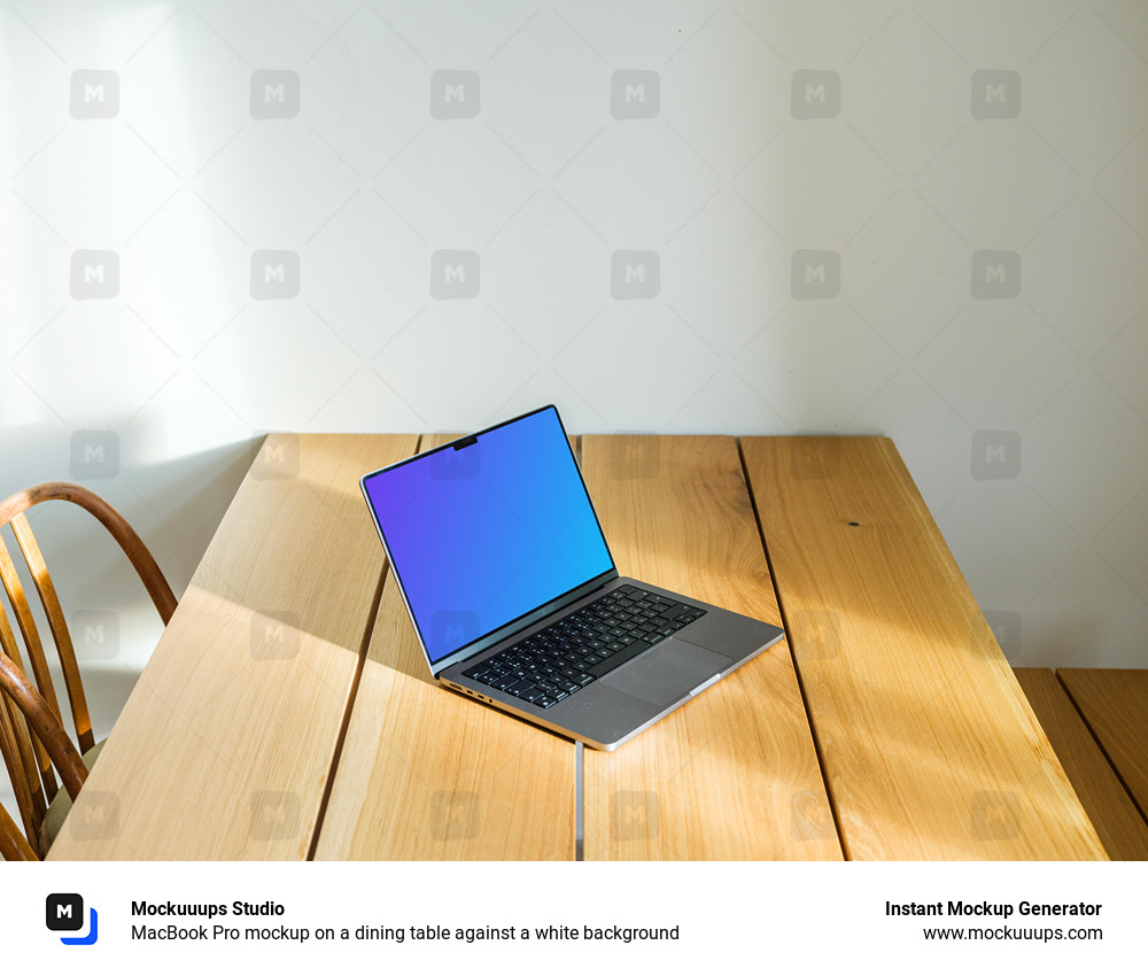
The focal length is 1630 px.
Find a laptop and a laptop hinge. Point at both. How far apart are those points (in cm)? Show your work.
Laptop: pixel (543, 588), depth ≈ 176.5 cm
Laptop hinge: pixel (525, 622), depth ≈ 173.7 cm
Offset across the image ≈ 4.0 cm
Depth offset = 176.5 - 173.7 = 2.8 cm
Total distance = √(offset across the image² + depth offset²) = √(4.0² + 2.8²) = 4.9 cm
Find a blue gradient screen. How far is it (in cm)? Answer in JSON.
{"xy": [487, 531], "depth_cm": 173.6}
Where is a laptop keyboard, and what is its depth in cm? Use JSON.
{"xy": [584, 645], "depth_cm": 170.3}
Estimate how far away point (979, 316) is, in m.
2.251
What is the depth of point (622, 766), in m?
1.534
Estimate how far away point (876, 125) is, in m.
2.168
